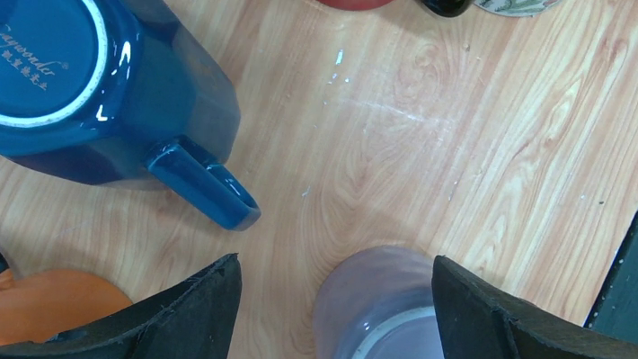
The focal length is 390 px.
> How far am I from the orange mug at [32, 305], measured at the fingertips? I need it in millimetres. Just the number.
137
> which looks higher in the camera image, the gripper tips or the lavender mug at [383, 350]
the gripper tips
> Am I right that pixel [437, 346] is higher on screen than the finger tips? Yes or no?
no
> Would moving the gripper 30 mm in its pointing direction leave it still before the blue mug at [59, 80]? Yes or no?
no
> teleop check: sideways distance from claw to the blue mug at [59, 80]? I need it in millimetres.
77 to the left
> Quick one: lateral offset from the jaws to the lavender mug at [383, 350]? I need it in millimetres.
18 to the right
